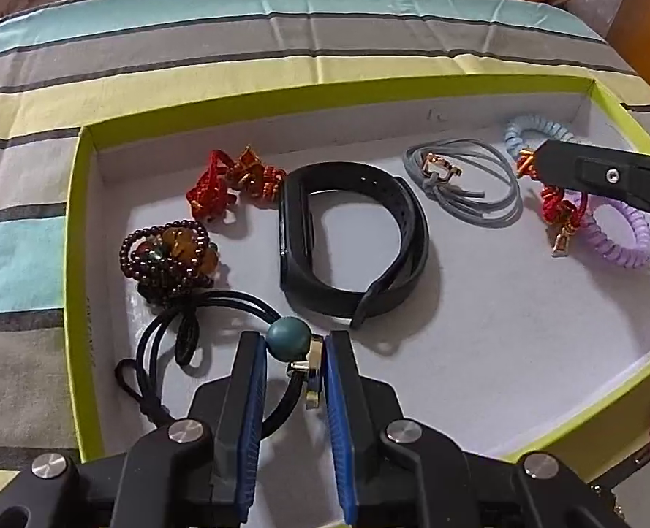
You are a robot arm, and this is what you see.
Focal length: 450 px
Of the spot at (433, 245) and the spot at (420, 442), the one in front from the camera's view is the spot at (420, 442).
The estimated distance from the spot at (420, 442) to the spot at (439, 135) is 16.8 centimeters.
In camera coordinates, the spot at (582, 301) has a depth of 16.9 centimeters.
The direct distance between the spot at (79, 319) and the spot at (16, 134) works out to 13.8 centimeters.
